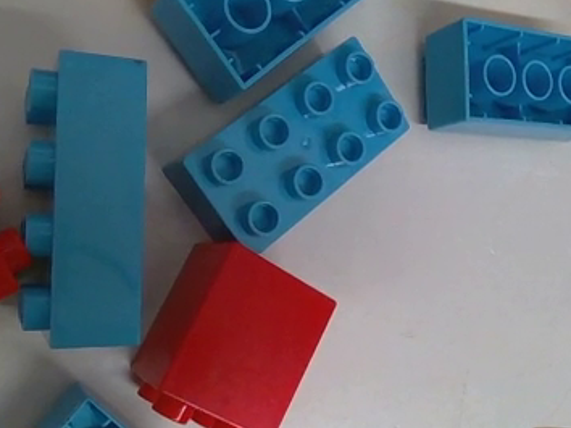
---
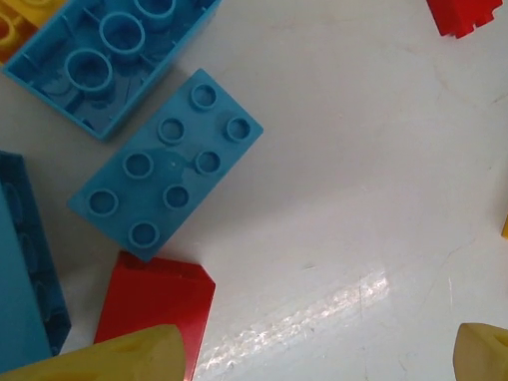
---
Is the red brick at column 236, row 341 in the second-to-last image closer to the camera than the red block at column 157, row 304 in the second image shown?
no
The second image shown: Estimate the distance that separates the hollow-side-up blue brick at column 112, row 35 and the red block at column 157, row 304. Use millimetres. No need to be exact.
87 millimeters
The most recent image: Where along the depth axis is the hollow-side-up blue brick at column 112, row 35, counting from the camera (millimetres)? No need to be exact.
125 millimeters
